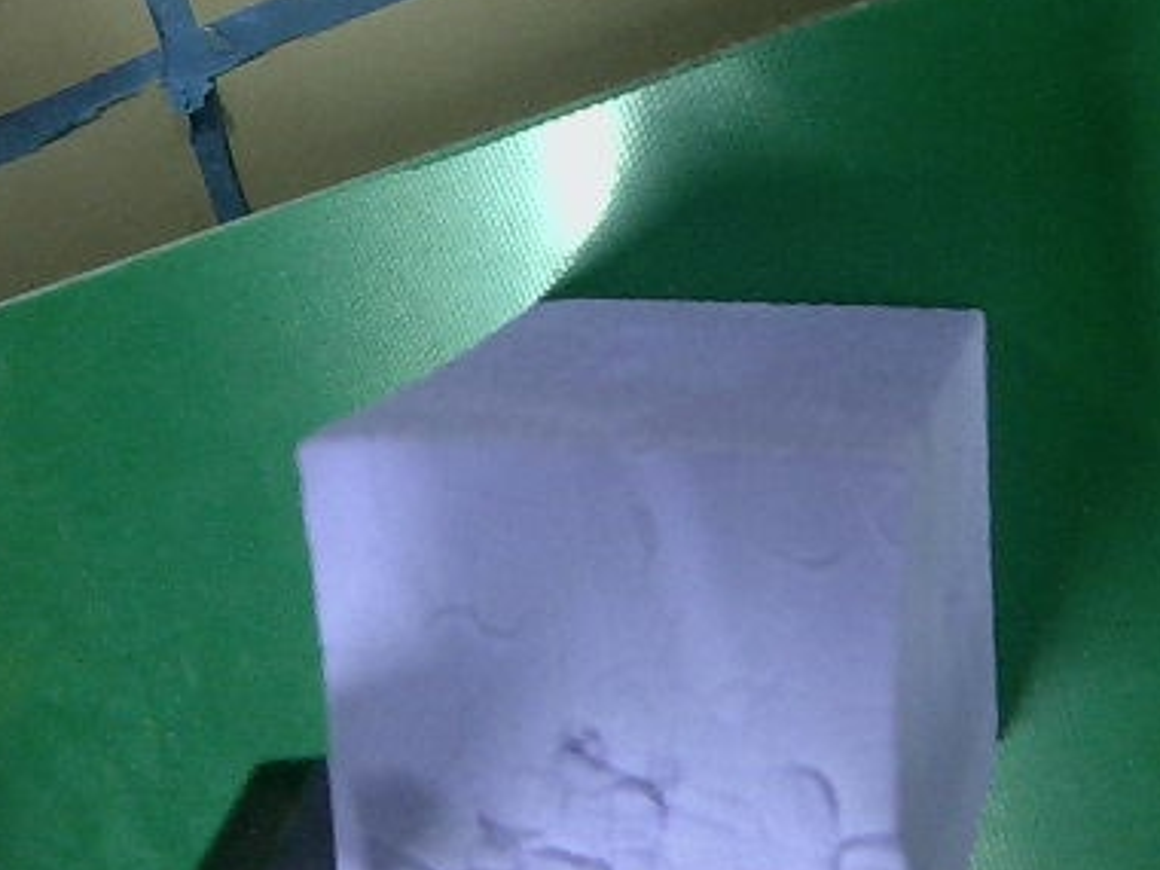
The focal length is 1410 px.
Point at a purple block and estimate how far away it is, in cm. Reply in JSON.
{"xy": [654, 563], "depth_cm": 13.0}
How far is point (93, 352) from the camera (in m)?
0.224
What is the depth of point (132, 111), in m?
0.292
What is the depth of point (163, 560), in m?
0.226
